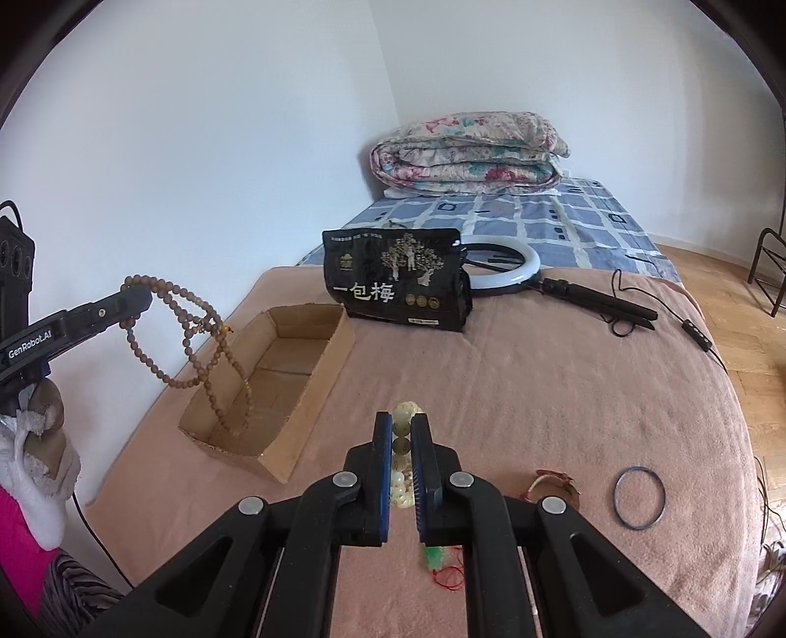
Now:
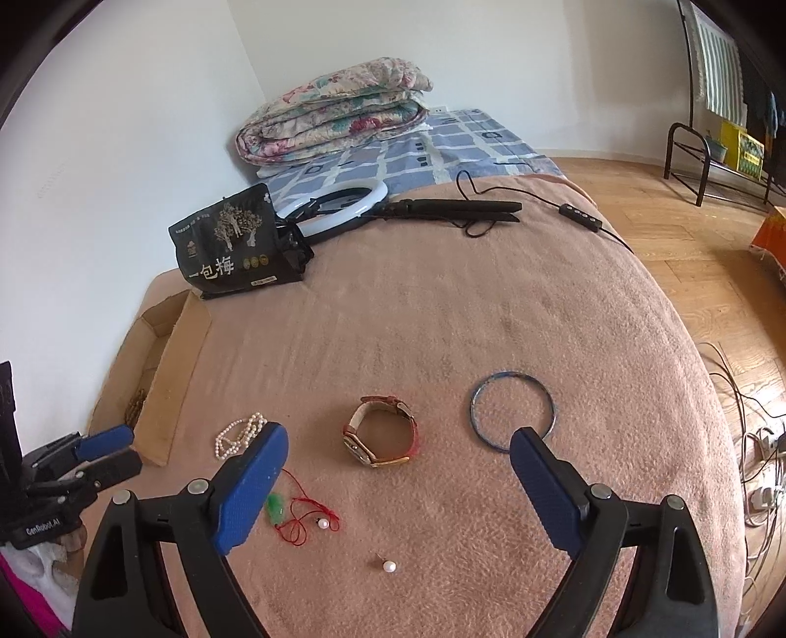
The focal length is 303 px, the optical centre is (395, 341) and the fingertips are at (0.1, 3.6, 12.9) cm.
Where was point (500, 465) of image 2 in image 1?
[626, 538]
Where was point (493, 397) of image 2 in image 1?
[629, 485]
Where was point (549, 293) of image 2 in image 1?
[672, 405]
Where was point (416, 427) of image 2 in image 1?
[577, 500]
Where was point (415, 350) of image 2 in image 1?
[578, 435]
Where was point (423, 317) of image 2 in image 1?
[583, 405]
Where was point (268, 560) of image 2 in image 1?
[413, 601]
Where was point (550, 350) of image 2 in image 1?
[669, 454]
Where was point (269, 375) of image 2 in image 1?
[435, 424]
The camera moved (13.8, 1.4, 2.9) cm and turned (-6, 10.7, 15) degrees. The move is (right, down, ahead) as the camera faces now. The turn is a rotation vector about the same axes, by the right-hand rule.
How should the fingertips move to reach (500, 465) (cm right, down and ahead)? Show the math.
In image 1: (626, 538)
Lens distortion: too large to triangulate
Estimated depth: about 19.8 cm
Right of the camera: about 7.7 cm
Down from the camera: about 9.1 cm
Offset = (right, down, depth) - fingertips = (7.7, 9.1, 19.8) - (0.1, 3.6, 12.9) = (7.6, 5.5, 6.9) cm
Is that point where the fingertips would close? no
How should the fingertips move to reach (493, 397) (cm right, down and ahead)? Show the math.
In image 1: (629, 485)
Lens distortion: too large to triangulate
Estimated depth: about 23.3 cm
Right of the camera: about 7.9 cm
Down from the camera: about 4.6 cm
Offset = (right, down, depth) - fingertips = (7.9, 4.6, 23.3) - (0.1, 3.6, 12.9) = (7.8, 1.0, 10.4) cm
Is that point where the fingertips would close? no
